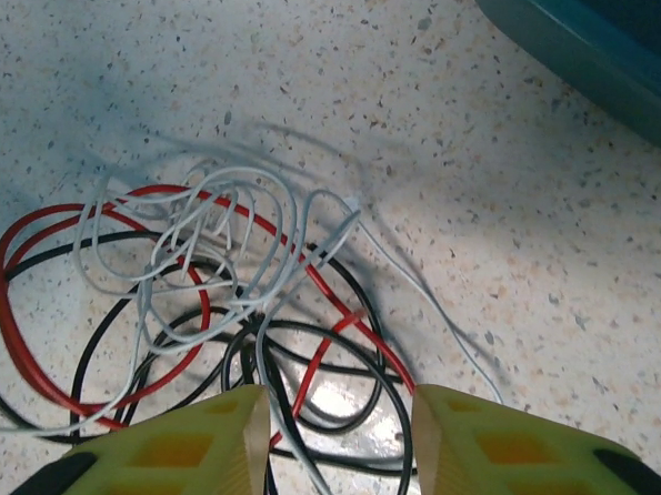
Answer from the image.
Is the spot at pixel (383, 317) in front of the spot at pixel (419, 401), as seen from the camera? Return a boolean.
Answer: false
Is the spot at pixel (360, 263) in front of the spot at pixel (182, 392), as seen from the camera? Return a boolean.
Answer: true
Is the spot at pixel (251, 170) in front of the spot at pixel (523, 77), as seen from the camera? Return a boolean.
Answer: false
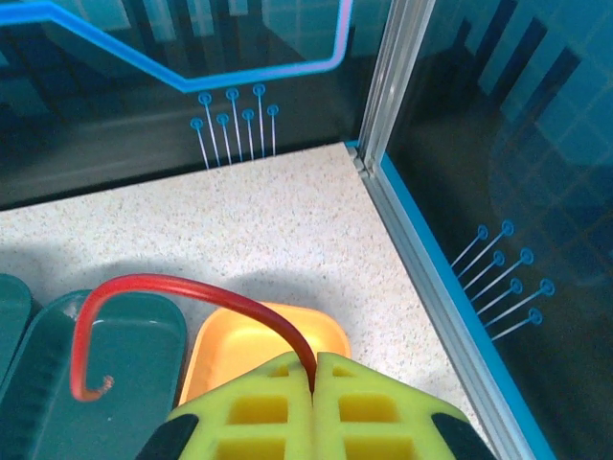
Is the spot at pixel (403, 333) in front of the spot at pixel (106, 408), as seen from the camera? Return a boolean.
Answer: false
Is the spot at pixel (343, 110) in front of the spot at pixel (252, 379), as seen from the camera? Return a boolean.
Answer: false
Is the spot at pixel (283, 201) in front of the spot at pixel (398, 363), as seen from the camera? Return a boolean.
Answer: false
